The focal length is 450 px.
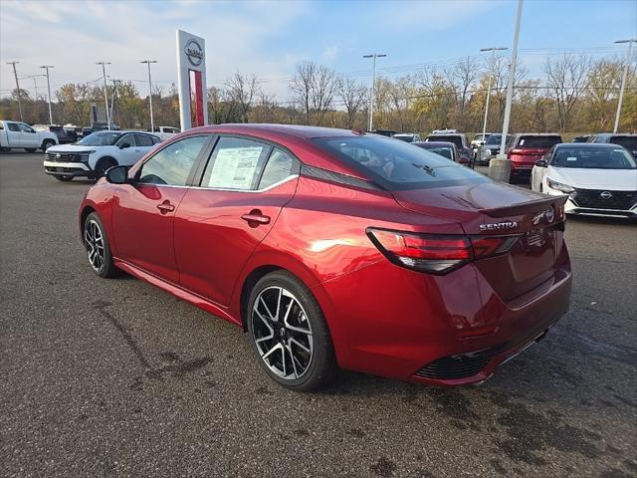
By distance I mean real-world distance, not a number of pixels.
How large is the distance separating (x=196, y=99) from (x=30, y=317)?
14.7 meters

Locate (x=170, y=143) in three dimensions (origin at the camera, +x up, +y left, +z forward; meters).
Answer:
(0.82, 1.27, 3.87)

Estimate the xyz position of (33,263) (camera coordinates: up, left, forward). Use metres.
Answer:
(-0.29, 3.44, 5.41)

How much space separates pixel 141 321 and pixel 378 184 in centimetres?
241

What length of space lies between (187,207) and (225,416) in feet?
5.13

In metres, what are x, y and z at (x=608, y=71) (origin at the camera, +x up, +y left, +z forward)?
(20.33, -35.17, 54.47)

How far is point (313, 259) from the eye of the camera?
2445 millimetres

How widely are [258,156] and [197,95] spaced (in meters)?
15.4

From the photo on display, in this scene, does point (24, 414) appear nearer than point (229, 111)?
Yes

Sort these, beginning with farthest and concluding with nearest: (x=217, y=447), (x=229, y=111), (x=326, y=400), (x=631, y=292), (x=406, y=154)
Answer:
(x=229, y=111)
(x=631, y=292)
(x=406, y=154)
(x=326, y=400)
(x=217, y=447)

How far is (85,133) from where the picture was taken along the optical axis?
4281 cm

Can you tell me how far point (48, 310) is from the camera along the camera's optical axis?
3959 mm

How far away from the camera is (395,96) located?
220 feet

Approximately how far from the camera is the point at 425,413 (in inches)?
101

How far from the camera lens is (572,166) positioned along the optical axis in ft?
29.4

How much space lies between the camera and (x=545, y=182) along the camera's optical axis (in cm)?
861

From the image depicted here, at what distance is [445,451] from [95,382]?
212cm

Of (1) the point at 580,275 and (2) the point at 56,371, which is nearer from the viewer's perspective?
(2) the point at 56,371

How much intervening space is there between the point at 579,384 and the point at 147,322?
321cm

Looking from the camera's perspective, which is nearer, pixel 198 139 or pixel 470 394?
pixel 470 394

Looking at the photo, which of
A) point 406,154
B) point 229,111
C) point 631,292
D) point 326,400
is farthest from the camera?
point 229,111

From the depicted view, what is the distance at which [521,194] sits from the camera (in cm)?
276

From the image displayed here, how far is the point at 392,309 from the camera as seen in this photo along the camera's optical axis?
86.9 inches
